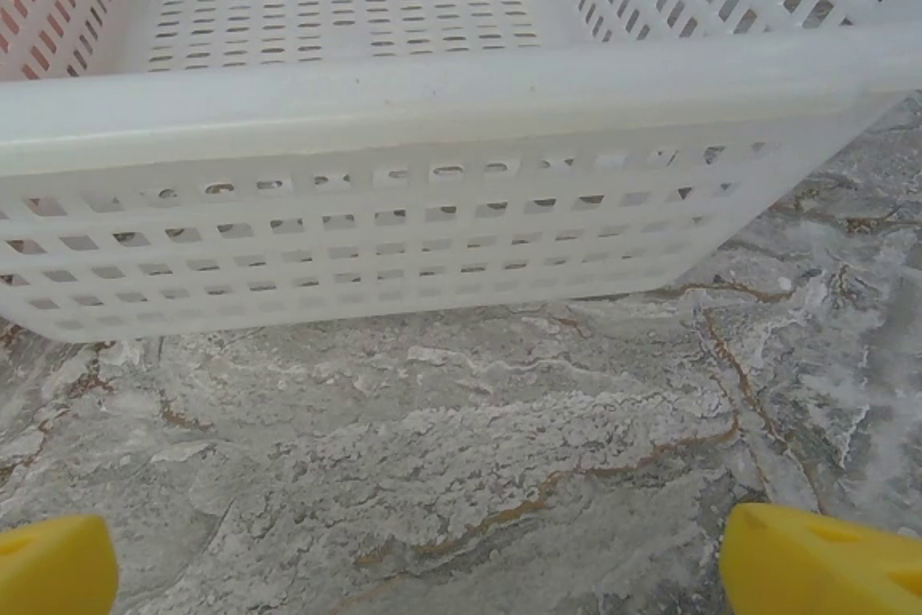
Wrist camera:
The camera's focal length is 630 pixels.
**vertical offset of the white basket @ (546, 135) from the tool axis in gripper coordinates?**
up by 0.056m

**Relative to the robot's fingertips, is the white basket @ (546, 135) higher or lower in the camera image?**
higher

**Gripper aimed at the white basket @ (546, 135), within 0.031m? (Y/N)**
N

